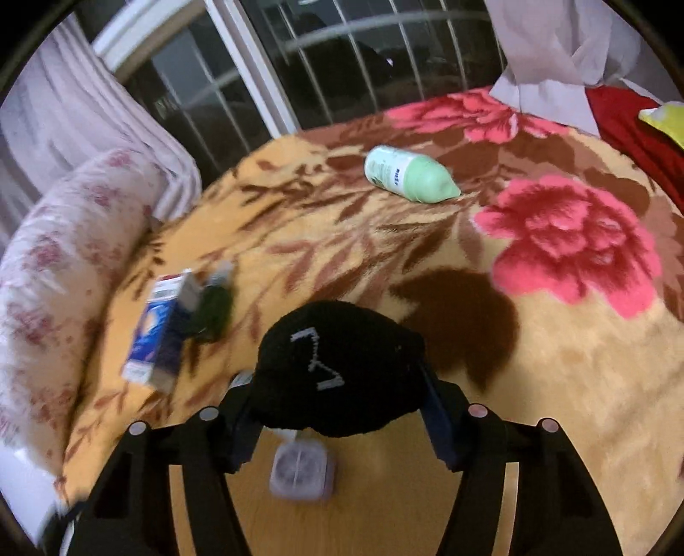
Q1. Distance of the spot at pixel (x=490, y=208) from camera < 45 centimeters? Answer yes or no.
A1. Yes

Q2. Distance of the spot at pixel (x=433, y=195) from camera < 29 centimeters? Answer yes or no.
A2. Yes

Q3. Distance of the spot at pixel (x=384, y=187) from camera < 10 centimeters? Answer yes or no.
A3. No

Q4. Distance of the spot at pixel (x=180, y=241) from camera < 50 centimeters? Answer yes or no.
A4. Yes

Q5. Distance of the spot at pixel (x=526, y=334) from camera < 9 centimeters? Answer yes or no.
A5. No

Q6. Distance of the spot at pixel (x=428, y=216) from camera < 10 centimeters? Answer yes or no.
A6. No

